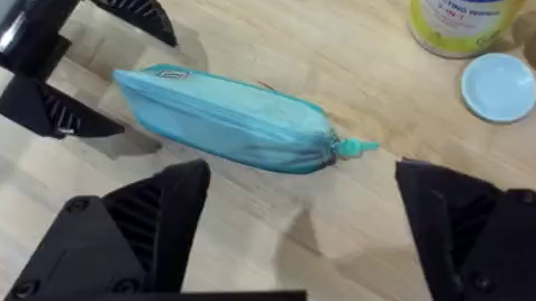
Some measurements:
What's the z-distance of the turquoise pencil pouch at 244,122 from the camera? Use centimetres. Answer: 38.7
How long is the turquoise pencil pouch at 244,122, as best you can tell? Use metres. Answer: 0.255
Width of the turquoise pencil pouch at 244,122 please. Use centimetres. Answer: 7.7
